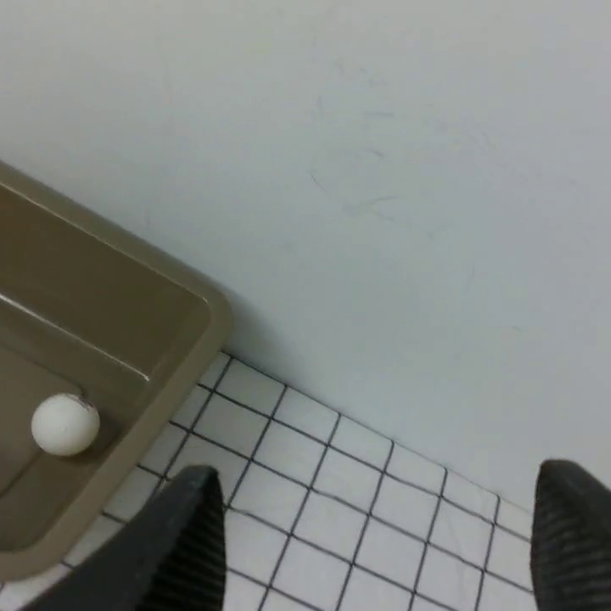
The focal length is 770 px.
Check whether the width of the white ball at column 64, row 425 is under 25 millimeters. No
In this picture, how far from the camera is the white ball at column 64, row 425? About 474 millimeters
